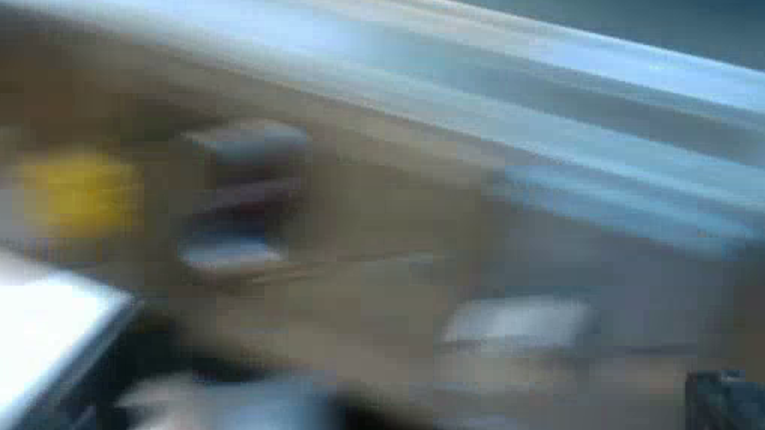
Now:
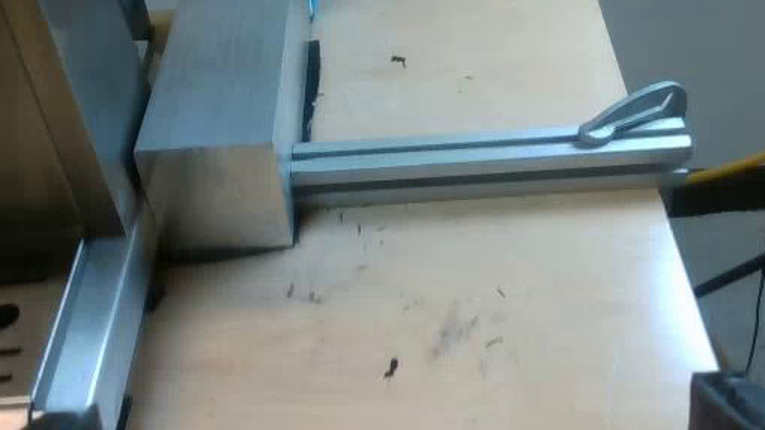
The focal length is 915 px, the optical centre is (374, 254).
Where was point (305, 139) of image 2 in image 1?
out of view
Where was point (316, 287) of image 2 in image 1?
out of view
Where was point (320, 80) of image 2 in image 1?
out of view
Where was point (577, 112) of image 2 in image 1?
out of view
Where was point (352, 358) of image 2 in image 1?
out of view
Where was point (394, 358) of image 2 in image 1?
out of view
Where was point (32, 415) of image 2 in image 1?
out of view
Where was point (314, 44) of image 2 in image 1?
out of view
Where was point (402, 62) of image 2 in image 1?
out of view
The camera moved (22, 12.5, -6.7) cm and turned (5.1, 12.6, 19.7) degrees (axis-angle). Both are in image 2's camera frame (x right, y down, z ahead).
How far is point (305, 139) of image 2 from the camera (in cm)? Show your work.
In image 1: out of view, so can't triangulate
Estimated depth ~ 62.3 cm
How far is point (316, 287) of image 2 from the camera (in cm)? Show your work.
In image 1: out of view, so can't triangulate
Estimated depth ~ 52.8 cm
